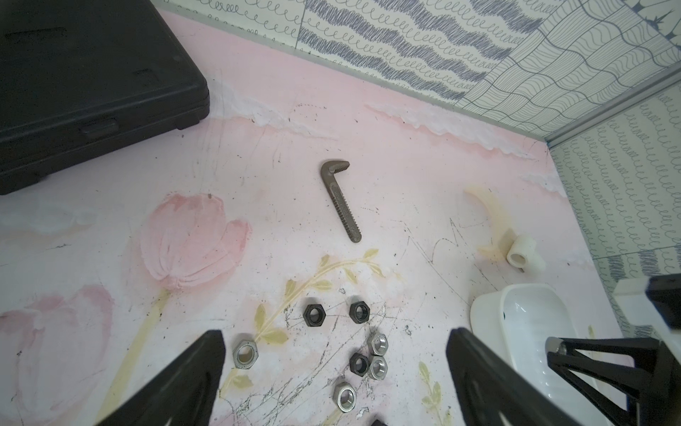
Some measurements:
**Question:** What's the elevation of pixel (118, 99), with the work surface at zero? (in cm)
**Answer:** 7.1

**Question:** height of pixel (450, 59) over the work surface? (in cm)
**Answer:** 8.7

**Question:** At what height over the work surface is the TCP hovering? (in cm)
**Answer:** 23.7

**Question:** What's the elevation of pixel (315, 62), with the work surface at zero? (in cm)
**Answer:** 0.0

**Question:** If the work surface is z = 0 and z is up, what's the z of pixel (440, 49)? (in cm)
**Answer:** 9.7

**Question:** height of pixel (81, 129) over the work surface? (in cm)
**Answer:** 5.9

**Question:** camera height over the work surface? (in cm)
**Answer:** 33.7

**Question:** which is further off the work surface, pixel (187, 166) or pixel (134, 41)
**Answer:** pixel (134, 41)

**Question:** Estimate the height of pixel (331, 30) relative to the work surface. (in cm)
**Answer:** 5.1

